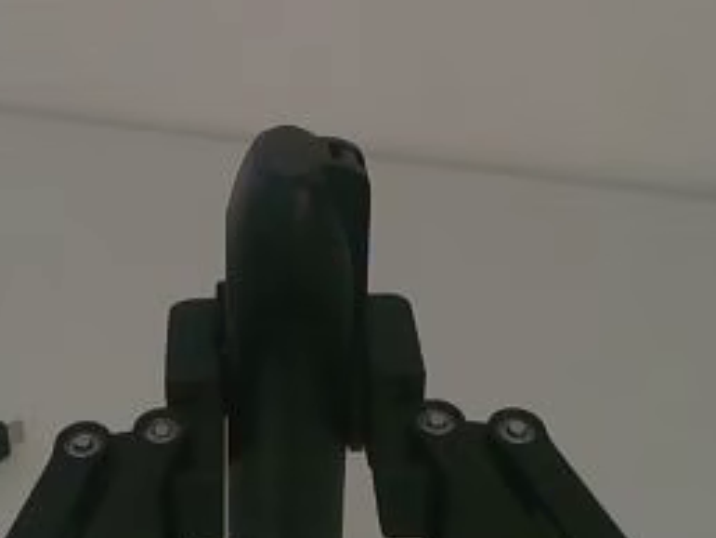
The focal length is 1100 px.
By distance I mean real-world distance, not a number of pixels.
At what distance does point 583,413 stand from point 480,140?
0.740 feet

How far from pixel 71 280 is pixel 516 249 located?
0.599 ft

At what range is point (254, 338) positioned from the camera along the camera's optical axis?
0.159m

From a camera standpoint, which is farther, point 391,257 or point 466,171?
point 466,171

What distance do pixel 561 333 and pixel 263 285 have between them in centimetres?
26.9

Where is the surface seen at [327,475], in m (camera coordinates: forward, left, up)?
(0.164, 0.005, -0.029)

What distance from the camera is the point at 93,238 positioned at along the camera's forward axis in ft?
1.476

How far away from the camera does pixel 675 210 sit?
1.633 ft

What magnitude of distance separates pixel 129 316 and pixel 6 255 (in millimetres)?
72

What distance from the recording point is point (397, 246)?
1.533ft

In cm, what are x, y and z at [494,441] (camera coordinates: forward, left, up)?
(15.1, -1.8, -2.2)

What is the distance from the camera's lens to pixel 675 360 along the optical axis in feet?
1.315

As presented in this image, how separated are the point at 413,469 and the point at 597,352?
260mm

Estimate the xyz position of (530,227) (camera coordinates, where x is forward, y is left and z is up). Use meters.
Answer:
(0.484, -0.073, 0.019)

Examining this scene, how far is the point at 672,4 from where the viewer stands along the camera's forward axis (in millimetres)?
518

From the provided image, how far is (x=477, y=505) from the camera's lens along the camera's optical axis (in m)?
0.141

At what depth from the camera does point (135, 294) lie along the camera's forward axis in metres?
0.417

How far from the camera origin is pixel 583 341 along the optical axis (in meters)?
0.407

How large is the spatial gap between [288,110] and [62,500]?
0.451 metres
